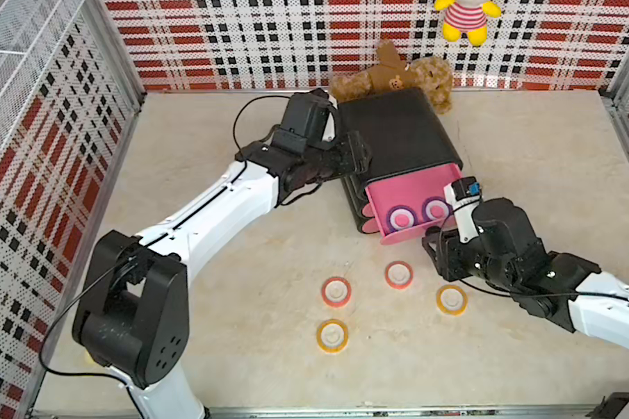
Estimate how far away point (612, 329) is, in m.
0.544
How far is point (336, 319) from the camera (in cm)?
88.7
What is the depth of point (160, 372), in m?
0.489
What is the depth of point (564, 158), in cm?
111.3
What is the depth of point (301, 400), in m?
0.808
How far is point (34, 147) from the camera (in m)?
0.900
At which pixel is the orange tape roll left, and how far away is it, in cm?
(333, 336), 86.8 cm
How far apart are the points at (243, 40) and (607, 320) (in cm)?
93.5
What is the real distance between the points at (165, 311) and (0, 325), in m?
0.547
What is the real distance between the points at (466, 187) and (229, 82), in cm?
75.2
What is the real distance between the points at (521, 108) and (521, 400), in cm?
66.4
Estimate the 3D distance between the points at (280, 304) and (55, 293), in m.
0.427
